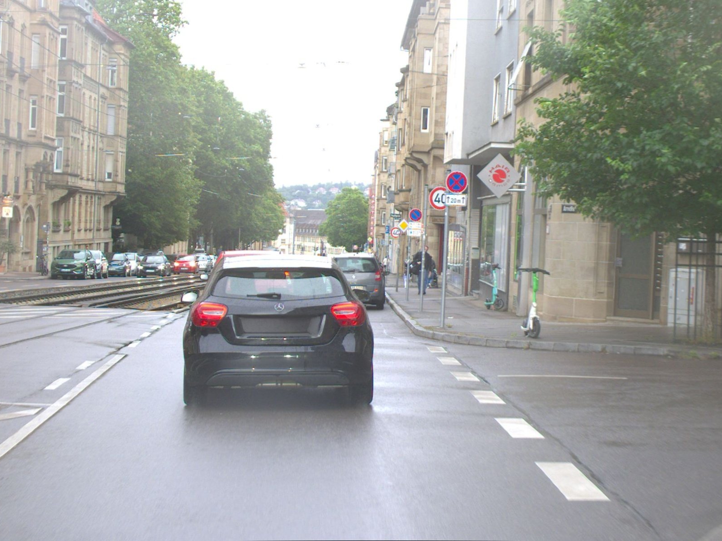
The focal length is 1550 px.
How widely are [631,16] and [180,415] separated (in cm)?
1382

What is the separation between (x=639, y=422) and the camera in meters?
13.0

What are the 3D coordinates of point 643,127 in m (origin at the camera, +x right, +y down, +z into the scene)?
(4.27, -2.14, 23.33)

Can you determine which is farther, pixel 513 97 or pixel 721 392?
pixel 513 97

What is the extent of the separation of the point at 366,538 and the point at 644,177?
15.0 m

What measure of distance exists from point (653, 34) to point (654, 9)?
58cm

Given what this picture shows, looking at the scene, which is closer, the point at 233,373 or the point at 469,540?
the point at 469,540

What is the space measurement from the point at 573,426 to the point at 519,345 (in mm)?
12145

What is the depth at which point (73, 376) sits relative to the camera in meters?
17.4

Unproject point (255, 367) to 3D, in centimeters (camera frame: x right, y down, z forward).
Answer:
(-92, 84, 1351)

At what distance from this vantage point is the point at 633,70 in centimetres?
2230

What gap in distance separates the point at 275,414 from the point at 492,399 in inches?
97.2

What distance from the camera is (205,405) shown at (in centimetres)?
1373

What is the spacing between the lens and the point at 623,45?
23.4 meters

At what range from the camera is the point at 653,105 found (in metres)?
22.4

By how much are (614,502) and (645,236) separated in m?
17.6

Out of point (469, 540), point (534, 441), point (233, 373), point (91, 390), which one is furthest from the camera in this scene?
point (91, 390)

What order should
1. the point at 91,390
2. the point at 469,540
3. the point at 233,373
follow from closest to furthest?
the point at 469,540 < the point at 233,373 < the point at 91,390

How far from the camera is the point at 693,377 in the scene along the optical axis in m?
18.1

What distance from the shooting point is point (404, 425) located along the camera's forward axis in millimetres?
12746

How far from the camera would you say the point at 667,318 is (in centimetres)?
3060

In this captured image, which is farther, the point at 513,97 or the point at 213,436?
the point at 513,97

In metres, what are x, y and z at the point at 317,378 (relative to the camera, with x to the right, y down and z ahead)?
(-0.38, 0.94, 13.59)
